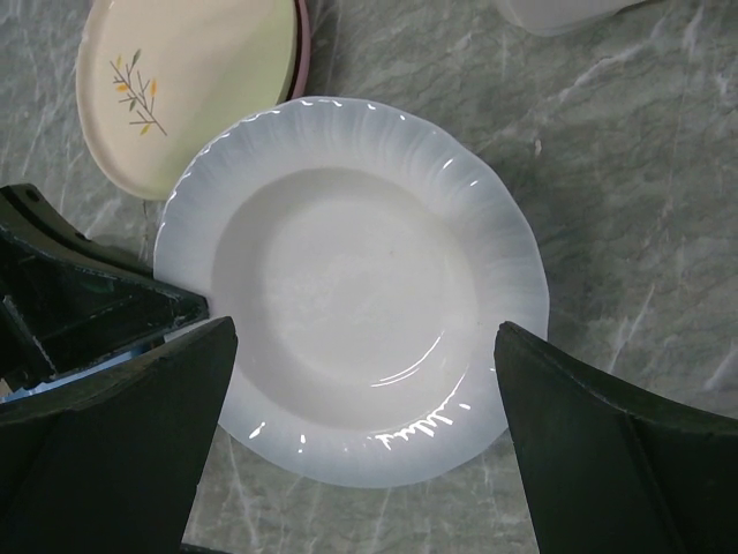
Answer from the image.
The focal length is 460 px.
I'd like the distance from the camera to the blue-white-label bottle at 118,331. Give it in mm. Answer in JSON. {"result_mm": null}
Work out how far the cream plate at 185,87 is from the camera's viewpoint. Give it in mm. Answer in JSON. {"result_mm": 332}
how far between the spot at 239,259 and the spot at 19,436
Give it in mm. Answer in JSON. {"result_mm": 199}
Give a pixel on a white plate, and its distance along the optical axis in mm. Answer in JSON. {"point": [358, 289], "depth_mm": 264}
